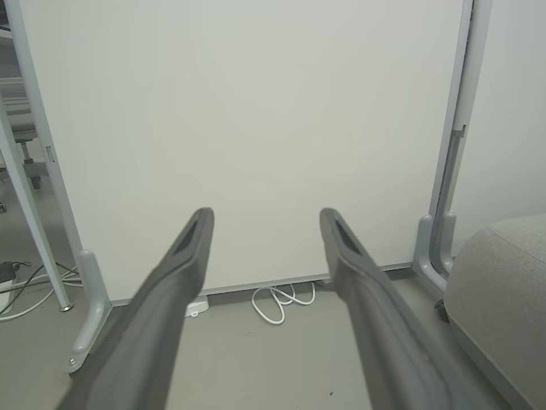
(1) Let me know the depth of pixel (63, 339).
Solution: 75.1 centimeters
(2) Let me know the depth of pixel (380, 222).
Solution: 80.8 centimeters
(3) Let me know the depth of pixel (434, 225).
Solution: 84.6 centimeters
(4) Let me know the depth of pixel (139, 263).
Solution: 74.4 centimeters
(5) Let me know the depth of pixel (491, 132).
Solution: 74.9 centimeters
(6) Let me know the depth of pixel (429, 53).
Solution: 64.3 centimeters
